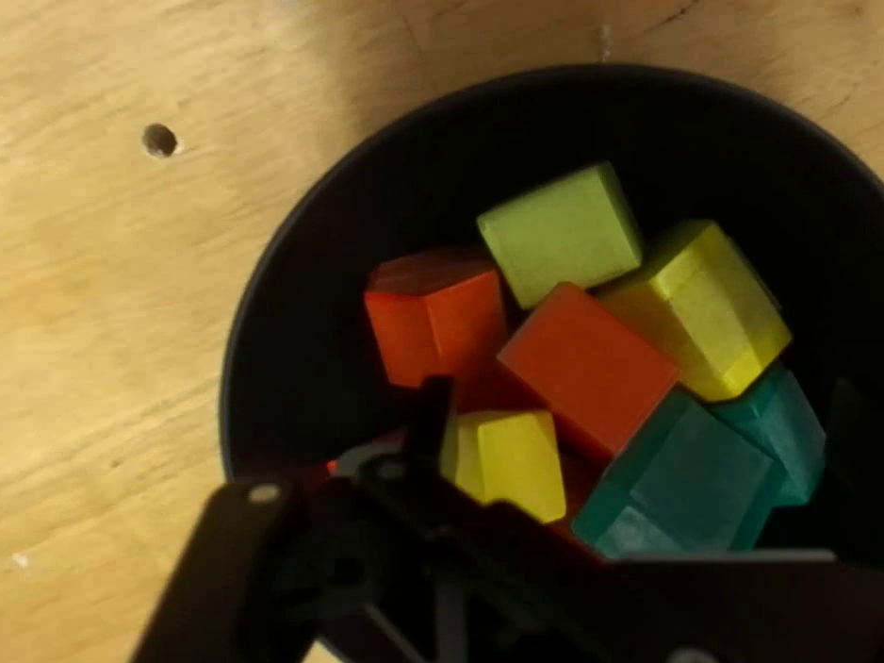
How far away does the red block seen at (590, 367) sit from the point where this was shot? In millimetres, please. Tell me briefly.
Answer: Looking through the camera, the red block seen at (590, 367) is about 168 mm away.
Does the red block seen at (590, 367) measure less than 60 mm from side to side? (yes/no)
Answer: yes
